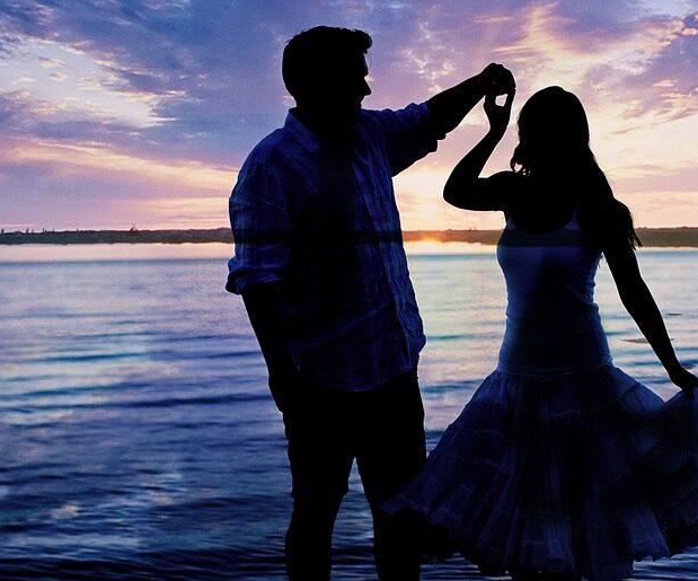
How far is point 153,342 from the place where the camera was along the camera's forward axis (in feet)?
84.1

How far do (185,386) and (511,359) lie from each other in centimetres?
1415

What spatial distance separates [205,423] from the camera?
13.3m

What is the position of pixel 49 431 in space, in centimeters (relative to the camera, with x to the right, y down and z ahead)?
(-394, 187, 1279)

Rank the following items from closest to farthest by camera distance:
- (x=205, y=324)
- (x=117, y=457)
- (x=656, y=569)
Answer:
(x=656, y=569) → (x=117, y=457) → (x=205, y=324)

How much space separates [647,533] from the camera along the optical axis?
3.52 metres

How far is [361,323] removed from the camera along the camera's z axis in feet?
12.2

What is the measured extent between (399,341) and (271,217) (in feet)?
2.30

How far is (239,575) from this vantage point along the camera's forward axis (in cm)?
639

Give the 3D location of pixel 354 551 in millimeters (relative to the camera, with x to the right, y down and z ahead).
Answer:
(38, 1906, 6849)

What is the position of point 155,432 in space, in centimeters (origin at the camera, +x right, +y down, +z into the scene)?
(-257, 189, 1277)

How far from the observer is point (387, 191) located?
394cm

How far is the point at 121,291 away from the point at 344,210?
5511 cm

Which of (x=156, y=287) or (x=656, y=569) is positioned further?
(x=156, y=287)

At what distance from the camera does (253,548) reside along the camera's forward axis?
7.04 m

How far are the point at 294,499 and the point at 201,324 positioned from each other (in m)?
27.9

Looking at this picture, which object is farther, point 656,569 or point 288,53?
point 656,569

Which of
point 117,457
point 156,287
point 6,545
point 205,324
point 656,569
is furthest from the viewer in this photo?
point 156,287

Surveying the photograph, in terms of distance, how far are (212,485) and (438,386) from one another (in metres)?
8.11

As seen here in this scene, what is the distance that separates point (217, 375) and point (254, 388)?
200 centimetres

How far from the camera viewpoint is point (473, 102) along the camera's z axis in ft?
13.1

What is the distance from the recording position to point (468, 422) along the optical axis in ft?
12.4

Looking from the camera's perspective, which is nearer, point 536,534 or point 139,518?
point 536,534
